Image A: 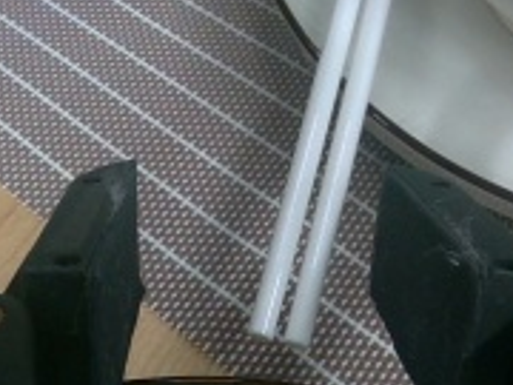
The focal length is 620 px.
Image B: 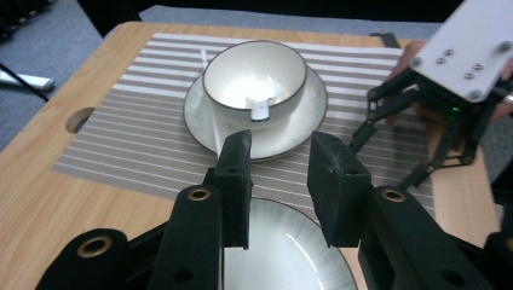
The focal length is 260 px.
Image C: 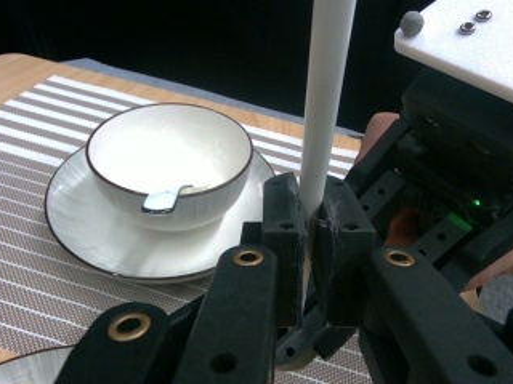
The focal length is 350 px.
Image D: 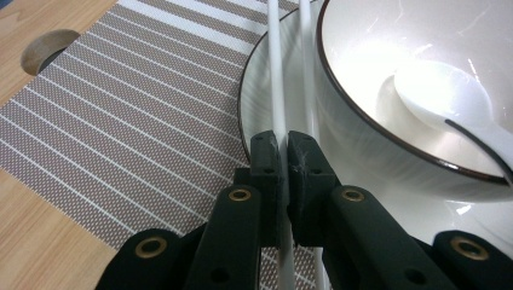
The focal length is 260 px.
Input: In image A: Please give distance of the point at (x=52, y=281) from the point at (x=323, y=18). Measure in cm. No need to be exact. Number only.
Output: 10
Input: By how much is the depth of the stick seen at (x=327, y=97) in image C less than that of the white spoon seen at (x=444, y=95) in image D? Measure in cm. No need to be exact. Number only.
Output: 6
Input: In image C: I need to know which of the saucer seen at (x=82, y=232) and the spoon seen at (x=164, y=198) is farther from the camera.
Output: saucer
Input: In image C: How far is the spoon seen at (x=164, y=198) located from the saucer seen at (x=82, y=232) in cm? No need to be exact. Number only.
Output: 10
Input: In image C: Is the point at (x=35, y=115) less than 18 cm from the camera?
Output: No
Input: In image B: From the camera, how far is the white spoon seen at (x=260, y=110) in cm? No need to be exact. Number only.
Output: 24
